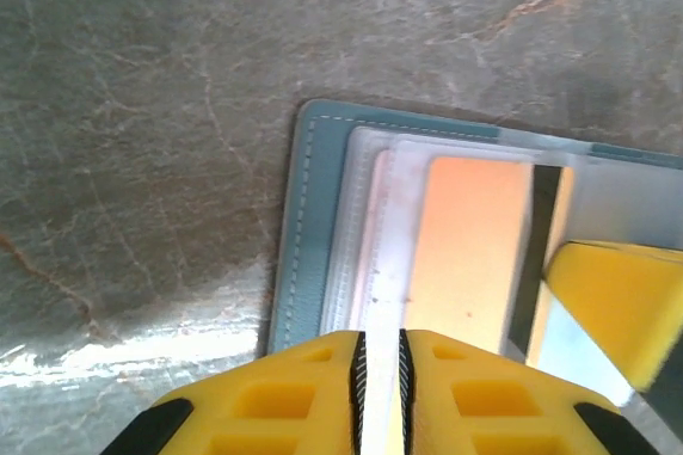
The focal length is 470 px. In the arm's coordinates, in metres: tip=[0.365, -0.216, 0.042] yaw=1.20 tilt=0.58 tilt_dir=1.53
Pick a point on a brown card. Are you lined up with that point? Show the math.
Brown card: pixel (472, 248)
Going straight down, the gripper lands at: (329, 298)
Gap right in the picture ~ 0.042 m
Gap up in the picture ~ 0.005 m
Picture right, in the arm's axes = (cos(yaw), sin(yaw)) = (cos(1.20), sin(1.20)) = (0.362, 0.932)
Picture up, in the arm's axes = (-sin(yaw), cos(yaw)) = (-0.932, 0.362)
Move = gap right * picture right + gap up * picture up = 0.042 * (0.362, 0.932) + 0.005 * (-0.932, 0.362) = (0.011, 0.041) m
Target = tip + move = (0.365, -0.216) + (0.011, 0.041) = (0.376, -0.175) m
Length of the move = sqrt(0.011**2 + 0.041**2) = 0.042 m
Lined up (within 0.02 m)? 0.042 >= 0.02, so no
